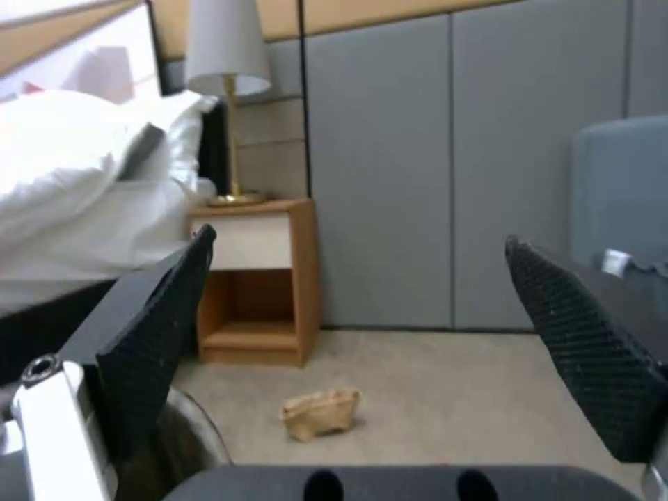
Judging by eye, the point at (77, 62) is 1.48m from the camera.
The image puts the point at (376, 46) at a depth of 1.26m.
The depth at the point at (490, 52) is 1.17m.
